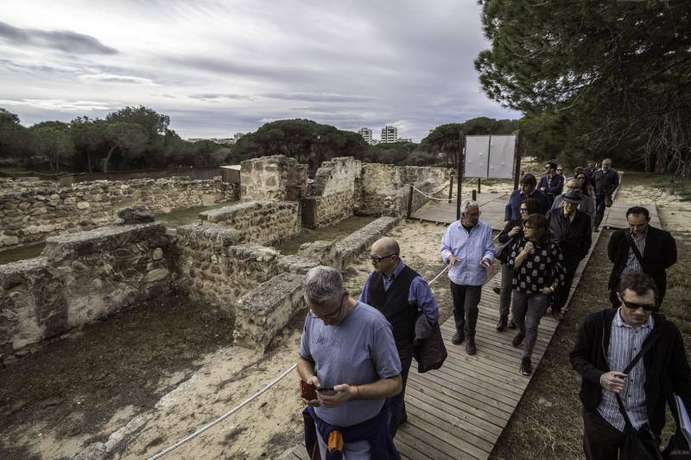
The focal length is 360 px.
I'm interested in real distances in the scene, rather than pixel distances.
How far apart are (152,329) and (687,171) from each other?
743cm

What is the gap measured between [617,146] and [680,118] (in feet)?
2.90

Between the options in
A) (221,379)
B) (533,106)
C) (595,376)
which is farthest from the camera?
(533,106)

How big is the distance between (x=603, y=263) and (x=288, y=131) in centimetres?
2819

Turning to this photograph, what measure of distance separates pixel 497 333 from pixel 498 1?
4603 millimetres

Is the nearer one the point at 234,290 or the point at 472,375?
the point at 472,375

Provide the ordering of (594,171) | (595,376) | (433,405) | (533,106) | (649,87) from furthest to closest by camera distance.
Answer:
(594,171)
(533,106)
(649,87)
(433,405)
(595,376)

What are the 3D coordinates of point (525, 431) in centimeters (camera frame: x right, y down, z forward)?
(149, 166, 294)

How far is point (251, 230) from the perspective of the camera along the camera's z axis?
8.49 meters

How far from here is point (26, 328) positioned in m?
4.50

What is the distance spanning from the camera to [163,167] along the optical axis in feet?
92.9

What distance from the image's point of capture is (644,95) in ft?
15.2

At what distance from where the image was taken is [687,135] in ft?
14.6

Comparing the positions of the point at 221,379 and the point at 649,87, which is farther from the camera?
the point at 649,87

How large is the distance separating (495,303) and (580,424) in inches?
83.1

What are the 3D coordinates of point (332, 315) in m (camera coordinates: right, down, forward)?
(-0.06, 0.43, 1.80)

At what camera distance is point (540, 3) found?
4266 mm

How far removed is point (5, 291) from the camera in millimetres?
4297

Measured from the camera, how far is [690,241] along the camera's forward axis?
26.3ft

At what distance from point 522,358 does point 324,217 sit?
8.75 meters

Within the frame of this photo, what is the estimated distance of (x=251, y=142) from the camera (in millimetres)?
30984

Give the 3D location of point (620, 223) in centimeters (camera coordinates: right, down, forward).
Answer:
(724, -17, 936)

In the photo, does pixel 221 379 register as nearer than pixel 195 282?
Yes
